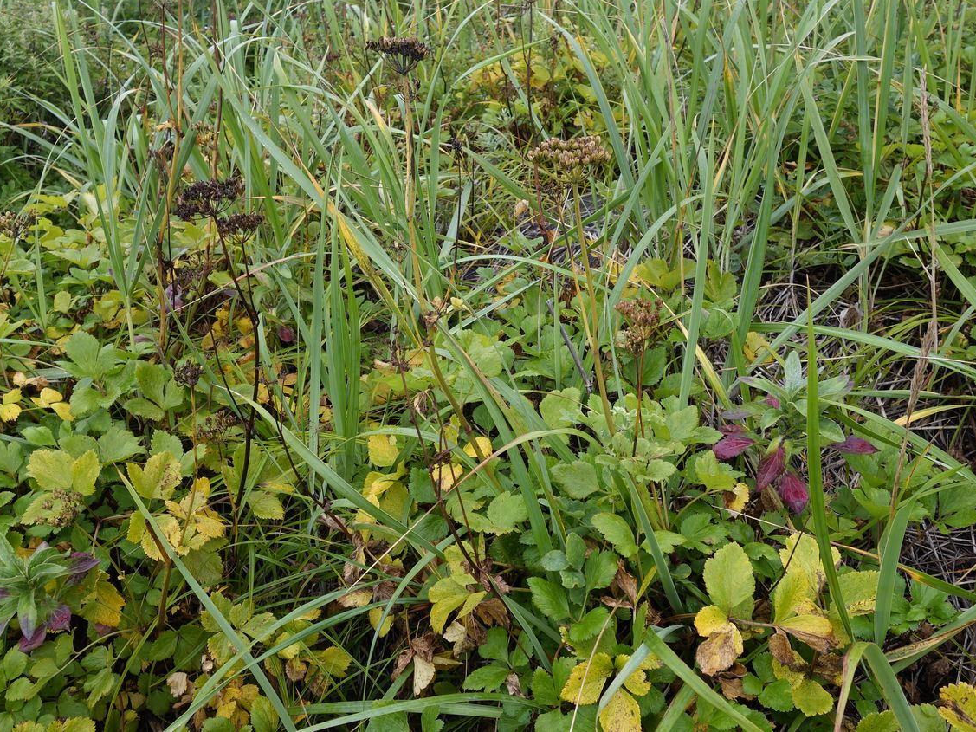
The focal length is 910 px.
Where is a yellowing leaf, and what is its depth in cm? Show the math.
Position in the image: (731, 580)
Edge pixels: (723, 547), (739, 618)
Size in pixels = sqrt((739 - 723)**2 + (618 - 547)**2) = 73 px
Actual size ~ 6.1 cm
Distance = focal length * actual size / size in pixels = 910 * 6.1 / 73 = 76.0 cm
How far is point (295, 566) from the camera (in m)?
0.95
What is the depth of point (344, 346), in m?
0.97
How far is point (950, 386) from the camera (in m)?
1.00
